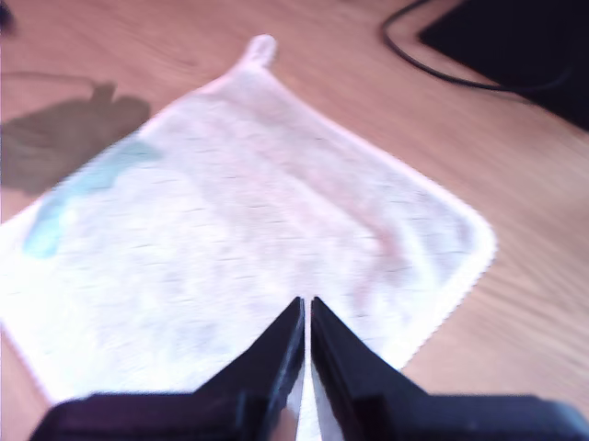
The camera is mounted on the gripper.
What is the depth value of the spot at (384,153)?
330 mm
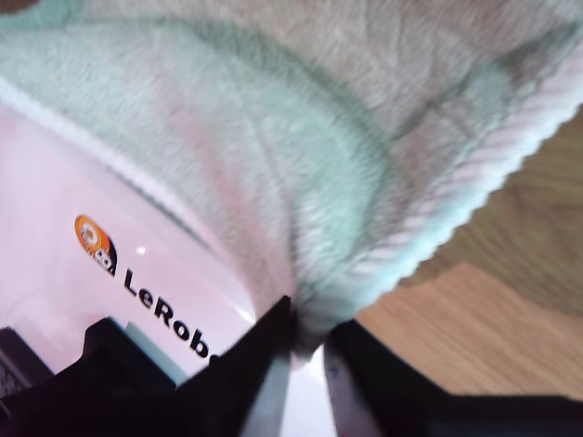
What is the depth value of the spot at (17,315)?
423 mm
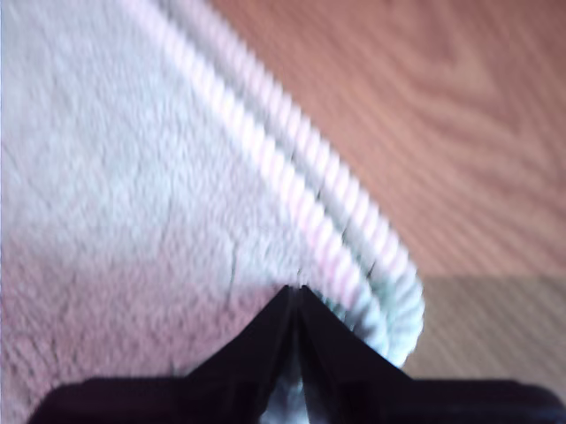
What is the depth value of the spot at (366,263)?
135 mm
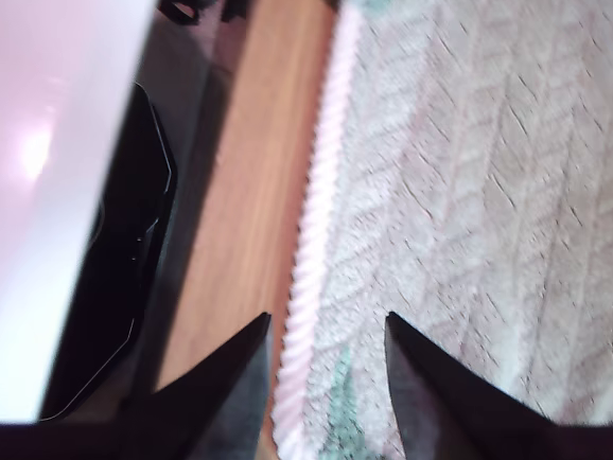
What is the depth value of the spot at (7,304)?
144 mm
